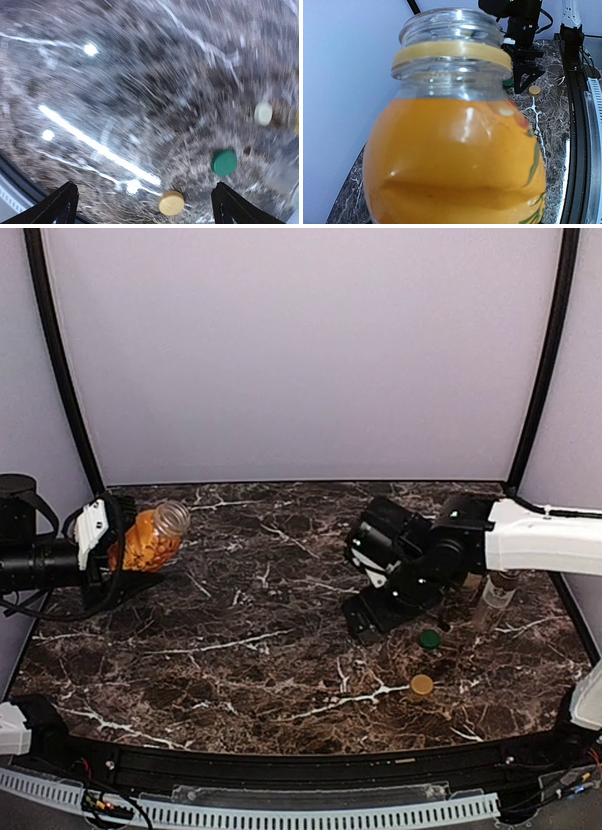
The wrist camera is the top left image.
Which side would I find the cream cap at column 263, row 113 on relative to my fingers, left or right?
right
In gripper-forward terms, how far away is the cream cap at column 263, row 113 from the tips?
approx. 11.5cm
